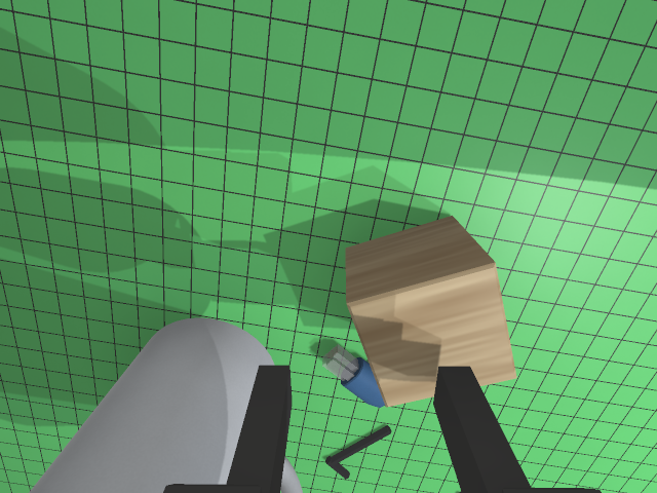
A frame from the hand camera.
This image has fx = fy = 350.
Determine the axial distance between the fingertips and the plug seen at (x=353, y=375). Reply in plain English.
Answer:
Along the gripper's pointing direction, the plug seen at (x=353, y=375) lies ahead of the fingertips by 4.7 cm.
Determine the axial distance between the fingertips and the block seen at (x=427, y=309). Reply in plain English.
Answer:
Along the gripper's pointing direction, the block seen at (x=427, y=309) lies ahead of the fingertips by 0.9 cm.
Determine the axial distance between the fingertips and the hex key seen at (x=355, y=449). Reply in plain English.
Answer:
Along the gripper's pointing direction, the hex key seen at (x=355, y=449) lies ahead of the fingertips by 5.5 cm.
Determine the axial distance between the fingertips and the point at (x=94, y=97). Reply in plain English.
Answer:
Along the gripper's pointing direction, the point at (x=94, y=97) lies ahead of the fingertips by 6.2 cm.
Determine the axial distance between the fingertips and the point at (x=555, y=14). Reply in plain English.
Answer:
Along the gripper's pointing direction, the point at (x=555, y=14) lies ahead of the fingertips by 5.8 cm.
Determine the axial distance between the fingertips and the point at (x=164, y=337). Reply in plain English.
Answer:
Along the gripper's pointing direction, the point at (x=164, y=337) lies ahead of the fingertips by 4.8 cm.
Is the gripper lined up with the hex key seen at (x=355, y=449) to within 4.6 cm?
Answer:
no
